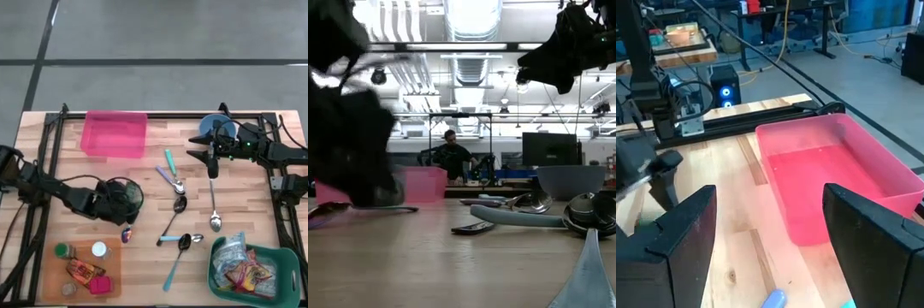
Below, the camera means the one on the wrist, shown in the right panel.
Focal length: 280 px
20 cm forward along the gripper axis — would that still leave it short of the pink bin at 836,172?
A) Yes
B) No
A) Yes
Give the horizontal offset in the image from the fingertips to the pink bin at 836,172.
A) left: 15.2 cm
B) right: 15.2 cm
B) right: 15.2 cm
